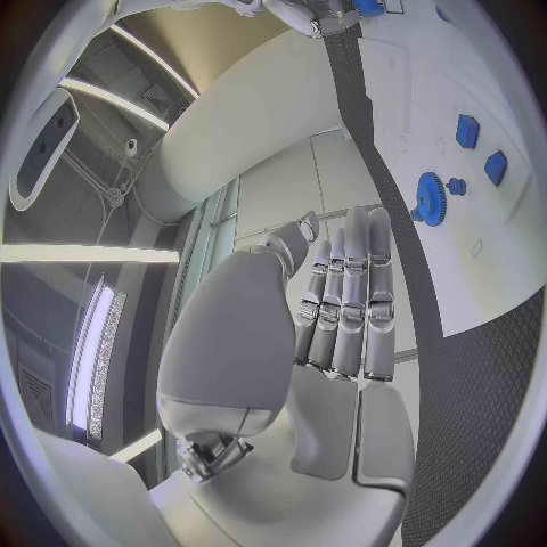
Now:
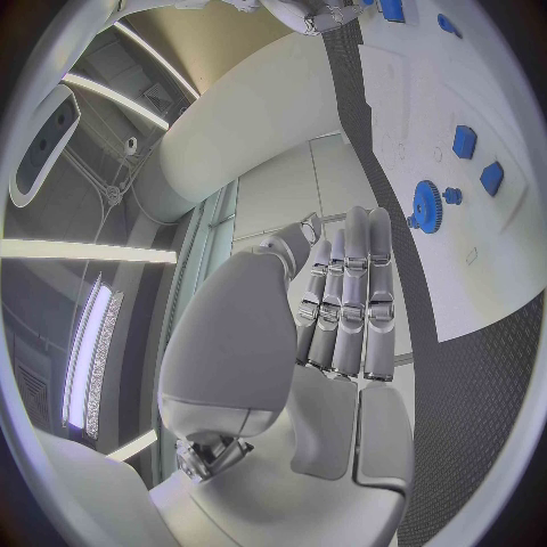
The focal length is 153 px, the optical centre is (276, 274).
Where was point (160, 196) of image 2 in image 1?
[161, 197]
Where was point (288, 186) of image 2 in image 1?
[290, 183]
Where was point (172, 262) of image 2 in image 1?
[175, 262]
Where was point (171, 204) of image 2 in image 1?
[173, 204]
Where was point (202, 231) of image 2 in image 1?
[204, 230]
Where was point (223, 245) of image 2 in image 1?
[225, 244]
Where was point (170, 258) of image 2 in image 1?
[172, 258]
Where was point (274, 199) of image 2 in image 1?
[275, 197]
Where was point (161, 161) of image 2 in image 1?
[161, 162]
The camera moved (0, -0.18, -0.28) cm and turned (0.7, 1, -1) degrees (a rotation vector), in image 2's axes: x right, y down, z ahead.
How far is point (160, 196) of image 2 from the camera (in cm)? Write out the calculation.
Same point in image 1: (161, 197)
Lens distortion: too large to triangulate
Estimated depth ≈ 135.9 cm
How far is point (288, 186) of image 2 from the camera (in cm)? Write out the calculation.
Same point in image 1: (290, 183)
Lens distortion: too large to triangulate
Estimated depth ≈ 139.2 cm
